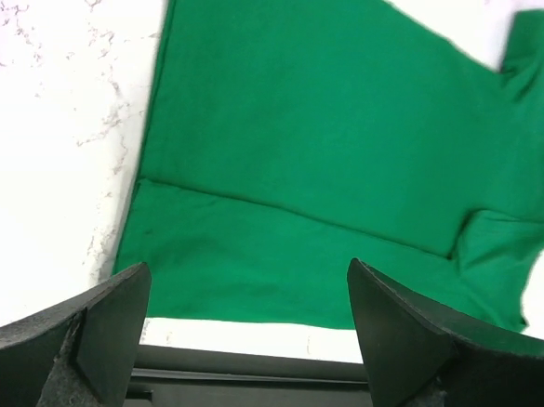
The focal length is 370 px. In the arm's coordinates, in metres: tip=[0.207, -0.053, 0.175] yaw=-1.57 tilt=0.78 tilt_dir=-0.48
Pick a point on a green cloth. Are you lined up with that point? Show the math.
Green cloth: at (324, 134)
Going straight down, the gripper lands at: (165, 211)
Offset right in the image: about 0.151 m
Offset up in the image: about 0.063 m
Image right, in the arm's axes = (cos(yaw), sin(yaw)) = (cos(-1.57), sin(-1.57)) = (0.001, -1.000)
Image up, in the arm's axes = (-sin(yaw), cos(yaw)) = (1.000, 0.001)
Move = offset right * image right + offset up * image up = 0.151 * (0.001, -1.000) + 0.063 * (1.000, 0.001) = (0.063, -0.151) m
Target = tip + move = (0.207, -0.053) + (0.063, -0.151) = (0.270, -0.204) m
Distance to move = sqrt(0.063^2 + (-0.151)^2) = 0.164 m
Lined up (within 0.02 m)? 0.164 >= 0.02, so no
